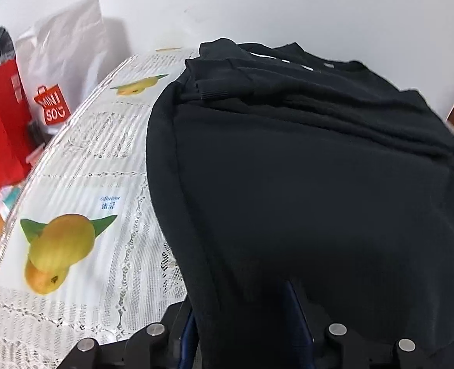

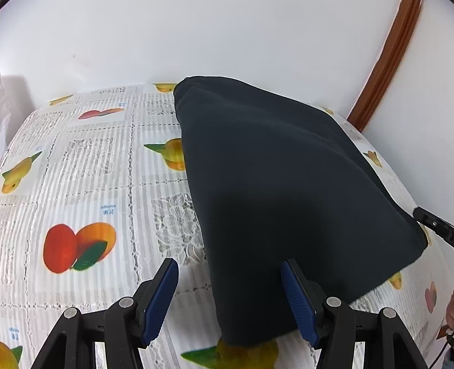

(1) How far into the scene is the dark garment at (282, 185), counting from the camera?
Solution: 14.7cm
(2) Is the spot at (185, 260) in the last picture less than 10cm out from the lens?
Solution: no
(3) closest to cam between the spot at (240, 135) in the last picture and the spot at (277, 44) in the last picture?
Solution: the spot at (240, 135) in the last picture
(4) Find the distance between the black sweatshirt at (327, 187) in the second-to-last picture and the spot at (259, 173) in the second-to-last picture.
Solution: 5.2cm
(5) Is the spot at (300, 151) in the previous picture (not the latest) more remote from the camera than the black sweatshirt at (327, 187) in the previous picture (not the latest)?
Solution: yes
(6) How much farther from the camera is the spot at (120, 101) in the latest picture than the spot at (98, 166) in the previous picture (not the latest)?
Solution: 13.7cm
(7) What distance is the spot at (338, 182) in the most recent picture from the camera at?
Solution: 16.3cm
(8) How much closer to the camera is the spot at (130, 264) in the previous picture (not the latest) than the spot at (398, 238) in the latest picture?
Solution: 2.1cm
